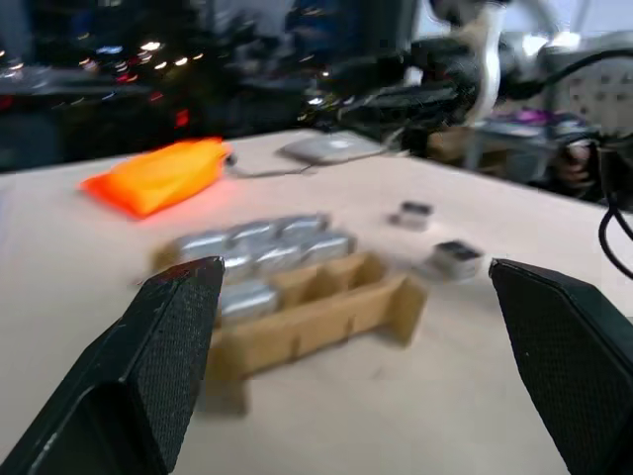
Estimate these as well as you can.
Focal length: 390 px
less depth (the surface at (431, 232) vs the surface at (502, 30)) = the surface at (502, 30)
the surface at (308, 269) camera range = 12.3 inches
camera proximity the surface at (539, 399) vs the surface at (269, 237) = the surface at (539, 399)
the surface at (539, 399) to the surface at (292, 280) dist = 9.1 inches
